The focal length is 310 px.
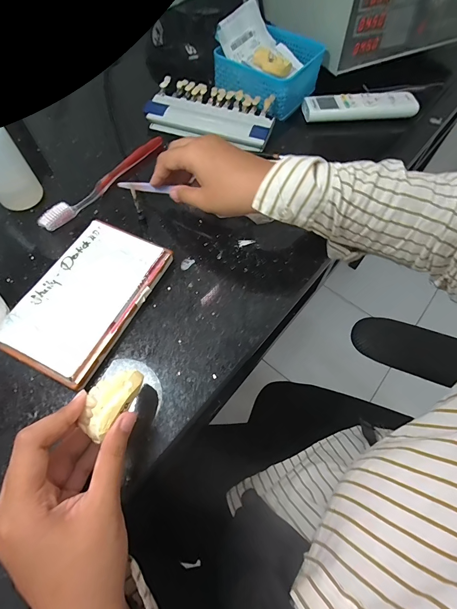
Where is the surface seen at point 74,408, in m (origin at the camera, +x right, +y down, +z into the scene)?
(-0.098, 0.066, 0.195)

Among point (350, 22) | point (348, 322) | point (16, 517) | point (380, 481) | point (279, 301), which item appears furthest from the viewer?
point (348, 322)

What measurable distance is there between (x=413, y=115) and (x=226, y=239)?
1.286 ft

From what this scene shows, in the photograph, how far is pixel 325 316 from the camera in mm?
1259

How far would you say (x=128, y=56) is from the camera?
0.58 metres

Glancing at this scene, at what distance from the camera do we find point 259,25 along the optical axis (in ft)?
1.52

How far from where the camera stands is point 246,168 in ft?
0.86

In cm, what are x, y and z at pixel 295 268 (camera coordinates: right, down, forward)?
(7.0, -3.8, 32.3)

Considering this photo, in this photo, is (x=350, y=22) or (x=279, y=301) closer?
(x=279, y=301)

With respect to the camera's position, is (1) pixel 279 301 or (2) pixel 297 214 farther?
(1) pixel 279 301

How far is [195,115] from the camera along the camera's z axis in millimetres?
413

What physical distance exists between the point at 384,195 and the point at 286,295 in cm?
12.1

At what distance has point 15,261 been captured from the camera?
31.7 centimetres

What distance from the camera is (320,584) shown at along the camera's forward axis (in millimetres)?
192

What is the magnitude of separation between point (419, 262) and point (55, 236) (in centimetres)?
37.6

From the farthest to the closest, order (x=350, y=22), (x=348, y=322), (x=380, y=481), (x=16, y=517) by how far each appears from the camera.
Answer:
(x=348, y=322), (x=350, y=22), (x=380, y=481), (x=16, y=517)

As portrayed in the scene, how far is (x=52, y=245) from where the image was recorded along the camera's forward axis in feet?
1.10

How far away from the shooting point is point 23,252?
0.32 metres

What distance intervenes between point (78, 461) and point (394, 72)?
847 millimetres

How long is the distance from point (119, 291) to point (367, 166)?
247mm

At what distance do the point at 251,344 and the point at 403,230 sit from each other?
0.544ft

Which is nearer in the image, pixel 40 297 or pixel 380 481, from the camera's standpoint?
pixel 380 481

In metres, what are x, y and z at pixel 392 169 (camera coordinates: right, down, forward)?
(0.142, -0.116, 0.265)
